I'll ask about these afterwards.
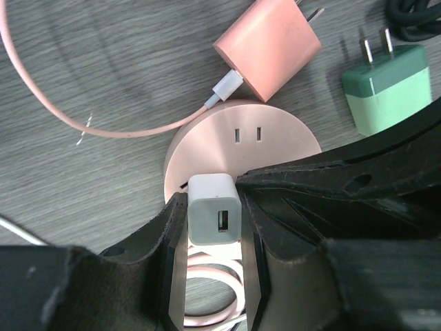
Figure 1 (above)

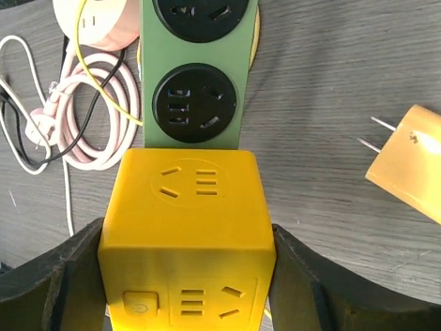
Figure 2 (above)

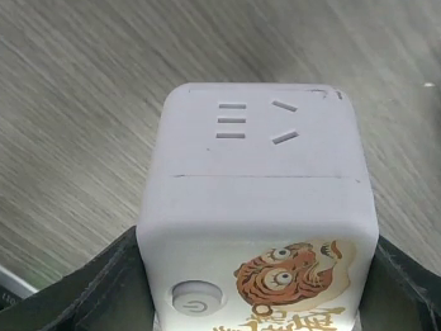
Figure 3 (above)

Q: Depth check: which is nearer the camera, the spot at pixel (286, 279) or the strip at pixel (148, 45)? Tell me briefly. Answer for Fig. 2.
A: Closer: the spot at pixel (286, 279)
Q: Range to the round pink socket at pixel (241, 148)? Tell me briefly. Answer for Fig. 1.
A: Depth: 152 millimetres.
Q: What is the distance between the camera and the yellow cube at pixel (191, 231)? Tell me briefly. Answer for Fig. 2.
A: Approximately 119 millimetres.
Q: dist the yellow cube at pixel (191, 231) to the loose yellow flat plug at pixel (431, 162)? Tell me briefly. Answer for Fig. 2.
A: Somewhere around 118 millimetres.
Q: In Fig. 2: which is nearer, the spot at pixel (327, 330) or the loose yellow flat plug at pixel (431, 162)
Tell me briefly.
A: The spot at pixel (327, 330), I think.
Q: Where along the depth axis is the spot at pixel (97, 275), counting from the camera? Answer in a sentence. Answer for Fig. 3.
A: I'd say 107 millimetres.
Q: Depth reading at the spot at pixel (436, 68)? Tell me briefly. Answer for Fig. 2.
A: Depth: 190 millimetres.
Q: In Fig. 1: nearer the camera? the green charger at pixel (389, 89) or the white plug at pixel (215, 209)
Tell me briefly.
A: The white plug, I think.
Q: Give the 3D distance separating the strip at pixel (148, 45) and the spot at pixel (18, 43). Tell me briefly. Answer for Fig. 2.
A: Approximately 346 millimetres.
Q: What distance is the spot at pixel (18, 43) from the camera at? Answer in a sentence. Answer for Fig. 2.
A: The depth is 415 millimetres.
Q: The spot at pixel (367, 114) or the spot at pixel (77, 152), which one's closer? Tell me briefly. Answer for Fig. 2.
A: The spot at pixel (367, 114), by the look of it.
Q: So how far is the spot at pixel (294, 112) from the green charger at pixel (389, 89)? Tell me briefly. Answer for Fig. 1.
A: About 56 millimetres, straight-line.
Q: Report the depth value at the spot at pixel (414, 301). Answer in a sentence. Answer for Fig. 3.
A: The spot at pixel (414, 301) sits about 89 millimetres away.
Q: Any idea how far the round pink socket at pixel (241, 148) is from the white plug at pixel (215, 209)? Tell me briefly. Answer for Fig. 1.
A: About 42 millimetres.
